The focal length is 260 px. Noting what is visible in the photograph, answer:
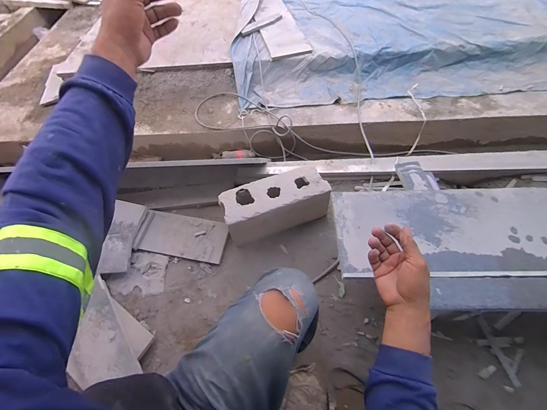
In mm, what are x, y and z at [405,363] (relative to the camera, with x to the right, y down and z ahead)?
(193, 232, 381)

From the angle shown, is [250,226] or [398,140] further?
[398,140]

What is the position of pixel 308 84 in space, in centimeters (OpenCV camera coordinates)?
(21.0, -72.2, 156.1)

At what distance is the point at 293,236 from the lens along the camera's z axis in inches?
40.05

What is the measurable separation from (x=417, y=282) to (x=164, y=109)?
160.0cm

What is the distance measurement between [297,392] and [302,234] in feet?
1.660

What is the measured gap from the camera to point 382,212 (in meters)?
0.772

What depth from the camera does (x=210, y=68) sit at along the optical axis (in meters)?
1.623

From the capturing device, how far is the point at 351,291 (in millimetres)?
890

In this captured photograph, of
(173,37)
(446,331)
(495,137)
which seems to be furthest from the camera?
(173,37)

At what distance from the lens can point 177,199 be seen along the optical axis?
113.2cm

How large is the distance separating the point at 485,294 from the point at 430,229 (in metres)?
0.190

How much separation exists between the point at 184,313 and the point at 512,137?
6.012 feet

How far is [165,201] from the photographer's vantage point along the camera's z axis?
3.696 feet

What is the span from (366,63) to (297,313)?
1.575 metres

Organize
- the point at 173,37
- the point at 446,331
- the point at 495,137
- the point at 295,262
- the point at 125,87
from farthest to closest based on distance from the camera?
the point at 173,37
the point at 495,137
the point at 295,262
the point at 446,331
the point at 125,87

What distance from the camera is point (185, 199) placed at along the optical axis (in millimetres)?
1135

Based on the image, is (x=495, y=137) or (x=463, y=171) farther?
(x=495, y=137)

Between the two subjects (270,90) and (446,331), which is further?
(270,90)

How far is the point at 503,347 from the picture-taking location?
0.768 m

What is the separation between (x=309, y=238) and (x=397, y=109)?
3.041ft

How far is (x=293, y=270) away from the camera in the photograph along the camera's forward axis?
0.500 m

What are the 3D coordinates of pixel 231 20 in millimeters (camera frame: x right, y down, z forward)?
(-292, -1280, 1802)
